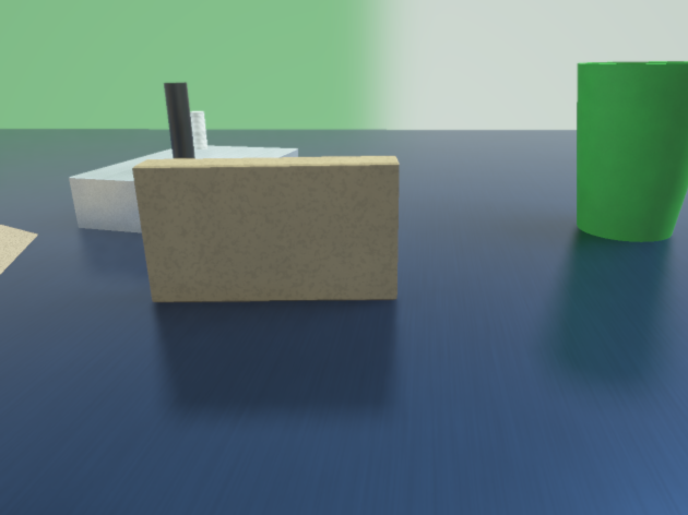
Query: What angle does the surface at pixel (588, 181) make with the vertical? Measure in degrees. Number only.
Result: 7
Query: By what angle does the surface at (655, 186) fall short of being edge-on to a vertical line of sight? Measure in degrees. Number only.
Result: 7
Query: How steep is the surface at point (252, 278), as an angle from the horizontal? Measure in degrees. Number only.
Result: 90
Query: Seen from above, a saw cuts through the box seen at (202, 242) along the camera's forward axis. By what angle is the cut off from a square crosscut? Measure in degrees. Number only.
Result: 1
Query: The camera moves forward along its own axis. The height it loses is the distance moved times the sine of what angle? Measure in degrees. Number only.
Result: 20
